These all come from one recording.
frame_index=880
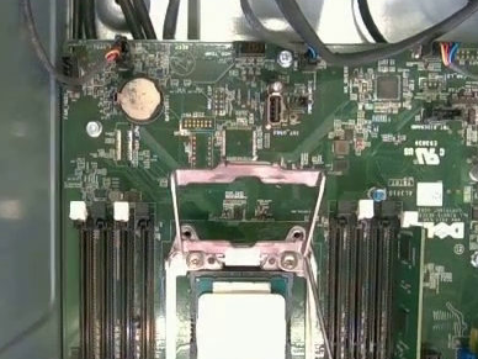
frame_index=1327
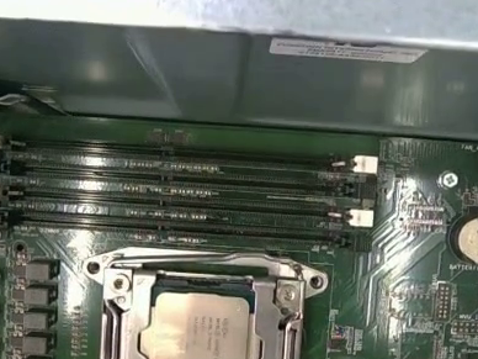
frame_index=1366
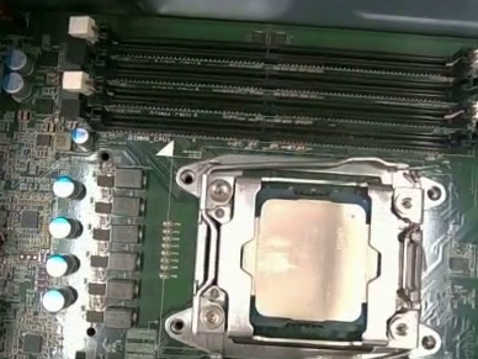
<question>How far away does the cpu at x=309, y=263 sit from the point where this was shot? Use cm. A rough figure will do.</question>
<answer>I'd estimate 18 cm.</answer>
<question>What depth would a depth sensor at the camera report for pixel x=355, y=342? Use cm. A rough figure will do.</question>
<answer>That's 18 cm.</answer>
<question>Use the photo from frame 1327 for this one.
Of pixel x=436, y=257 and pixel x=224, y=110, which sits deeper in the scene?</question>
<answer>Pixel x=436, y=257, it's more distant.</answer>
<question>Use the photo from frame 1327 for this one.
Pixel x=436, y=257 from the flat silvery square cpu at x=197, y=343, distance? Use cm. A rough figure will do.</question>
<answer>Roughly 11 cm in a straight line.</answer>
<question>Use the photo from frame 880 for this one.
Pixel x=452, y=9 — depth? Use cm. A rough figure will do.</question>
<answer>27 cm.</answer>
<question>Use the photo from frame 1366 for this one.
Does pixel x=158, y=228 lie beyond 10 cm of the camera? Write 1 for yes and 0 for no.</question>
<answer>1</answer>
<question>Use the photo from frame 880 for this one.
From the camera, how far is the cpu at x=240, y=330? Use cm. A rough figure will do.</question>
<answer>24 cm, roughly.</answer>
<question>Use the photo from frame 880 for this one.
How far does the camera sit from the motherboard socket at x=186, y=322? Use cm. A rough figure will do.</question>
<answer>Around 25 cm.</answer>
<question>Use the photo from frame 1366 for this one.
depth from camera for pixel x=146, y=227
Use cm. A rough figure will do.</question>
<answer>19 cm.</answer>
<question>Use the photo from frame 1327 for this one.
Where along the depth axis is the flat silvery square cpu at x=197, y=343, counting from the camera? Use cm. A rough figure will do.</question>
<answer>Around 20 cm.</answer>
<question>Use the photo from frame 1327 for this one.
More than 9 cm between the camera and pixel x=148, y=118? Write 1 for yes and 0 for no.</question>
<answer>1</answer>
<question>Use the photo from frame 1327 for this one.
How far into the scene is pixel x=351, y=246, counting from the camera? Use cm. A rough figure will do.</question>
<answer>It's about 20 cm away.</answer>
